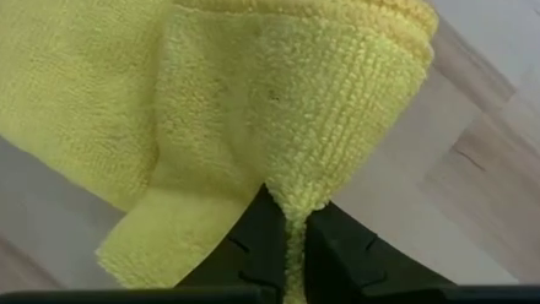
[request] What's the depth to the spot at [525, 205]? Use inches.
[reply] Its depth is about 6.4 in.
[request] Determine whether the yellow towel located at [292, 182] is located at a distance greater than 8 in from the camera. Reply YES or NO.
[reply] NO
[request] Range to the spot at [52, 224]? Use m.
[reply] It's 0.151 m away.
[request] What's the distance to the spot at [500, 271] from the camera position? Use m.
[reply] Estimated at 0.164 m.
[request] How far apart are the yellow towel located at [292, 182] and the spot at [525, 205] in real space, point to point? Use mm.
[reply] I'd say 122 mm.
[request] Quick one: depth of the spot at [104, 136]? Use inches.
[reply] Maybe 5.1 in.
